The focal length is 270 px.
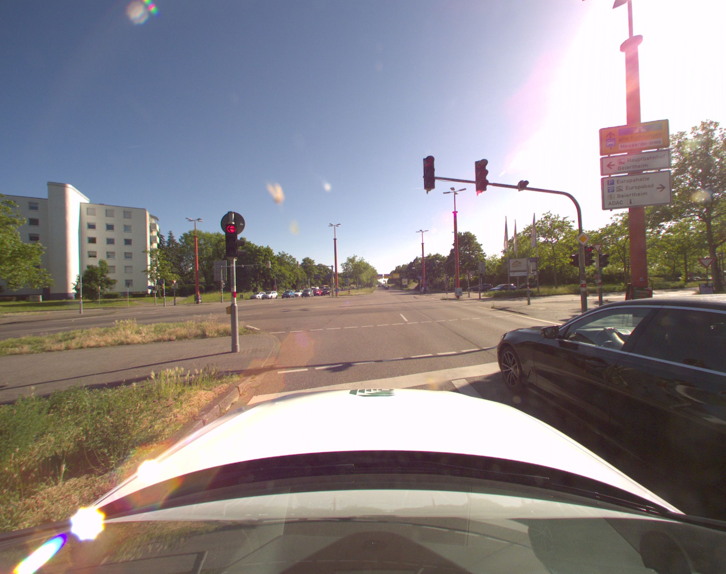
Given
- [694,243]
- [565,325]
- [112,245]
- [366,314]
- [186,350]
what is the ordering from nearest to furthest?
[565,325]
[186,350]
[366,314]
[694,243]
[112,245]

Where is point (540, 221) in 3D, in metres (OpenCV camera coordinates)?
(23.24, -8.49, 36.50)

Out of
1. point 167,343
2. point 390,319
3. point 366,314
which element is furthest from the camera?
point 366,314

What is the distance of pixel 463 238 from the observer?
216 ft

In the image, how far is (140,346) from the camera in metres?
7.92

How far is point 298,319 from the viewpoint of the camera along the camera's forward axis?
1383 centimetres

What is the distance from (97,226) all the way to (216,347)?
68.2 meters

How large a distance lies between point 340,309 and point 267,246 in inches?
2126

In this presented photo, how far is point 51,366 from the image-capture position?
6044mm

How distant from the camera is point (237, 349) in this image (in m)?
6.87

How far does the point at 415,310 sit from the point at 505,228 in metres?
24.2

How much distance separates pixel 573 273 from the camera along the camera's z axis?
7077 centimetres

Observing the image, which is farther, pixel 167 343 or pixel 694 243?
pixel 694 243

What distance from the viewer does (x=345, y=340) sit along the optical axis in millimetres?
8003

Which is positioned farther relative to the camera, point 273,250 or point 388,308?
point 273,250

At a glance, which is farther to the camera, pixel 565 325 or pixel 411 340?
pixel 411 340

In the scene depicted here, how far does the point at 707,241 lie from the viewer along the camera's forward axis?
23013 millimetres

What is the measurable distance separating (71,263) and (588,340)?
71.9m

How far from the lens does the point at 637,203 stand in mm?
9485

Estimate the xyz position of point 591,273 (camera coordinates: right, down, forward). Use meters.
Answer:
(61.60, -3.08, 74.81)

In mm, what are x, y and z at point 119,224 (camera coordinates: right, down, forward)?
(-50289, -12123, 54873)

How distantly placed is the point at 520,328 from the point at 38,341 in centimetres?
1357

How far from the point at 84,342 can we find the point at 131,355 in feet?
10.2
